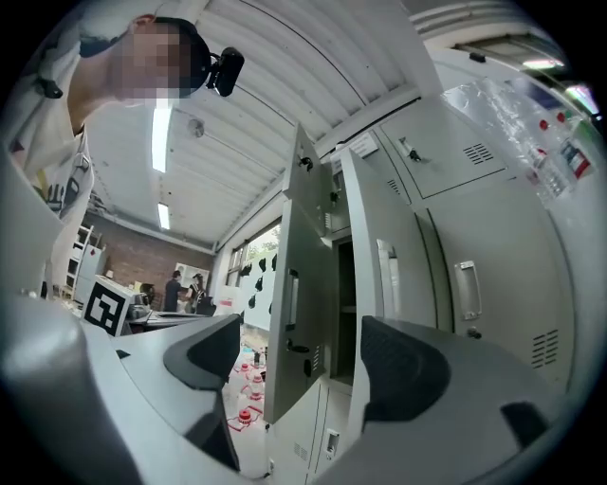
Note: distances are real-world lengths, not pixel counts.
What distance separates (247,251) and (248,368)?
2.518m

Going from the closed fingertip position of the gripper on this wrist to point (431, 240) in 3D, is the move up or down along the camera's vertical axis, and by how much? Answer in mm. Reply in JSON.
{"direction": "up", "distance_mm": 69}

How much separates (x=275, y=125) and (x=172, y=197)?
2560mm

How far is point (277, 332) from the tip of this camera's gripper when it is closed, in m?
0.122

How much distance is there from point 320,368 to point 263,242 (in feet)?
8.488

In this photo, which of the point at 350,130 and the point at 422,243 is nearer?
the point at 422,243

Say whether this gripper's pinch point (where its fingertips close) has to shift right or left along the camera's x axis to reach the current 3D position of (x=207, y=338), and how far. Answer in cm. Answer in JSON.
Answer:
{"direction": "left", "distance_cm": 3.3}

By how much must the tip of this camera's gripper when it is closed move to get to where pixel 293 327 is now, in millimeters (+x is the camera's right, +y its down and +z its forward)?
(-2, 89, 129)

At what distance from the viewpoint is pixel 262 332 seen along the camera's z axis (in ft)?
6.569

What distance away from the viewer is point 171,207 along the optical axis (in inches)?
101.96

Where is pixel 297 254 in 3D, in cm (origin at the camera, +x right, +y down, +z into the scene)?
(-0.3, 1.4, 28.1)

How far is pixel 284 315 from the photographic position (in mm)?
214

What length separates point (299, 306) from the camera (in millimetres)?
262

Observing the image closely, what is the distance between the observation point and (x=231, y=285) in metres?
3.319

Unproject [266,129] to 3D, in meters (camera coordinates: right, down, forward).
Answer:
(-0.362, -1.348, 1.337)

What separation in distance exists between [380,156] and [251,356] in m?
2.461

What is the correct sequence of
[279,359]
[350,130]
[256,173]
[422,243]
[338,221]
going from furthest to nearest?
1. [256,173]
2. [350,130]
3. [338,221]
4. [422,243]
5. [279,359]

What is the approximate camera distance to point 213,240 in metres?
4.171

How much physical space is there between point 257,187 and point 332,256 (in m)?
2.154

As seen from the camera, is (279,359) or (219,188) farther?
(219,188)

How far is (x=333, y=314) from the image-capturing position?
398 millimetres

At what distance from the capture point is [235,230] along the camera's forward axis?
3.214 m

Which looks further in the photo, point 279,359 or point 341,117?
point 341,117

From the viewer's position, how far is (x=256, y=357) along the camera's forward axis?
1.359 meters

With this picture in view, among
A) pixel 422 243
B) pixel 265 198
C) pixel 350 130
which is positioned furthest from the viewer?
pixel 265 198

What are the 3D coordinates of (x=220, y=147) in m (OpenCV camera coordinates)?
(-1.013, -1.302, 1.495)

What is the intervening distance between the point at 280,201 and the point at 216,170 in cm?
109.3
